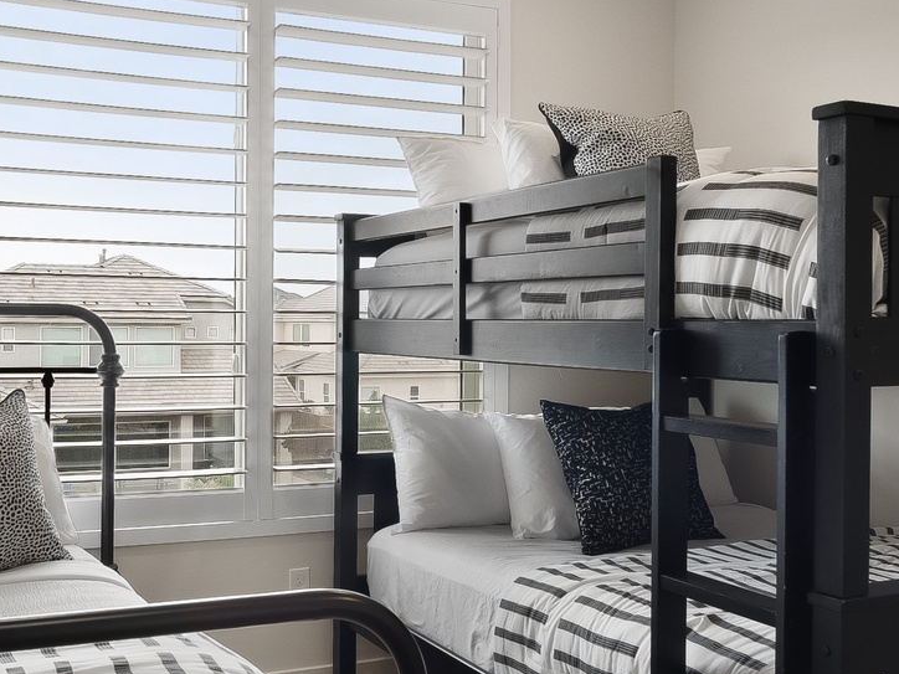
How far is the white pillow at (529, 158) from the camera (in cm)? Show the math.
Endpoints: (510, 119), (523, 187)
Real span ≈ 18.6 cm
Apparent span = sqrt((523 - 510)^2 + (187 - 119)^2) = 69 px
Focal length ≈ 1110 px
Distance from the camera = focal length * real span / apparent span = 1110 * 18.6 / 69 = 299.2 cm
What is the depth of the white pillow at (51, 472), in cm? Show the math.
Endpoints: (35, 416), (68, 545)
Real span ≈ 32.1 cm
Apparent span = sqrt((68 - 35)^2 + (545 - 416)^2) = 133 px
Distance from the camera = focal length * real span / apparent span = 1110 * 32.1 / 133 = 267.9 cm
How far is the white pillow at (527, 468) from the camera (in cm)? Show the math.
Endpoints: (520, 414), (548, 539)
Real span ≈ 34.8 cm
Apparent span = sqrt((548 - 520)^2 + (539 - 414)^2) = 128 px
Distance from the camera = focal length * real span / apparent span = 1110 * 34.8 / 128 = 301.8 cm
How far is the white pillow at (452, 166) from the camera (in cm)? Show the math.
Endpoints: (408, 170), (504, 170)
Real span ≈ 26.8 cm
Apparent span = 504 - 408 = 96 px
Distance from the camera = focal length * real span / apparent span = 1110 * 26.8 / 96 = 309.9 cm
